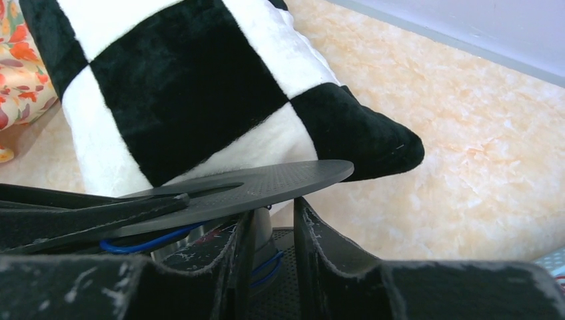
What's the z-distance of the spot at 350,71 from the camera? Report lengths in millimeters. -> Looks like 495 millimeters.
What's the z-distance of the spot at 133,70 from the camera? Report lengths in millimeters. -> Looks like 285 millimeters.
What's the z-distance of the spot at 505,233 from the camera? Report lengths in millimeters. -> Looks like 413 millimeters.
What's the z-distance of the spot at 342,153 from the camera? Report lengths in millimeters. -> Looks like 307 millimeters.
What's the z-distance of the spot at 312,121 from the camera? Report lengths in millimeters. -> Looks like 285 millimeters.
